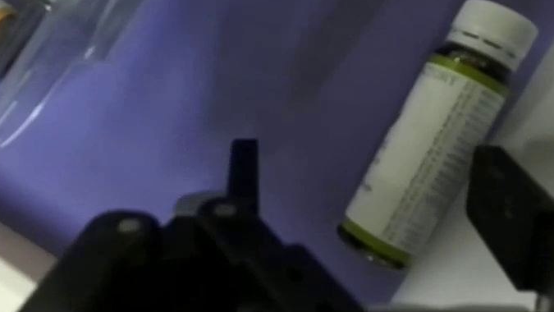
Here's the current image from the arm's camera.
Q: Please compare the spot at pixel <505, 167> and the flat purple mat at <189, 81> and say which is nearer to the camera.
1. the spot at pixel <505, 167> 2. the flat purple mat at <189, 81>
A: 1
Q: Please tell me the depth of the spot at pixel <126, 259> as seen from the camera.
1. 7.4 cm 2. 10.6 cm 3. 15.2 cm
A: 2
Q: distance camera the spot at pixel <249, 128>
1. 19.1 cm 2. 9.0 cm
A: 1
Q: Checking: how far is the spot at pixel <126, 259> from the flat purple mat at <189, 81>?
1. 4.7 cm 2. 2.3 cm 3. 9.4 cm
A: 3
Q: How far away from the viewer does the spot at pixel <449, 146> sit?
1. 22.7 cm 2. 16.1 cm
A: 2
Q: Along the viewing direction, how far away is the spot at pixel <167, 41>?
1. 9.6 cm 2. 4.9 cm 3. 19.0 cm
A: 3
